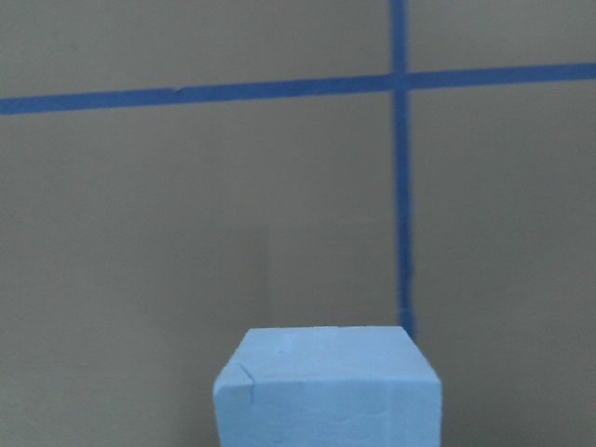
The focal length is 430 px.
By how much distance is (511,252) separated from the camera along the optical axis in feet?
0.878

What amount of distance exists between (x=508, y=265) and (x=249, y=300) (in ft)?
0.533

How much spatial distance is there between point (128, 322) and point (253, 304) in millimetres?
78

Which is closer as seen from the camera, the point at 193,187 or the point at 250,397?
the point at 250,397

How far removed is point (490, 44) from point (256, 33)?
0.471 feet

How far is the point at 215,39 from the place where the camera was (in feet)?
0.867

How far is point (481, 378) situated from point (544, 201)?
0.117 meters

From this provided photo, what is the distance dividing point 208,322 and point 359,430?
0.161 meters

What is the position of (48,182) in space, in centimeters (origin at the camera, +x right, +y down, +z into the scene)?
(-15.4, -2.7, 26.6)

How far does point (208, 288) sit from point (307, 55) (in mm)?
156

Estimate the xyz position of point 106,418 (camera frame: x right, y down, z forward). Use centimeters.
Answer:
(-11.9, 12.0, 26.8)

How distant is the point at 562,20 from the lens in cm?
26.5

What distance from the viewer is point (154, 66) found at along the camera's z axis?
0.868ft

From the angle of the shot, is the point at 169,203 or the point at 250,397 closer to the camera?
the point at 250,397

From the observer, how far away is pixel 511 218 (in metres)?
0.267

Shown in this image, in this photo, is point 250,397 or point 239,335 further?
point 239,335

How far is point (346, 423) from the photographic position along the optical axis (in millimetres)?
125

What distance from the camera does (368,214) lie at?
0.267 metres

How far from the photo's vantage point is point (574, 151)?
0.267 metres

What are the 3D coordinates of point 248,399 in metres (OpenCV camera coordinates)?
(-0.015, 0.051, 0.127)

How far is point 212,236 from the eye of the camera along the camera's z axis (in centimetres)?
26.7
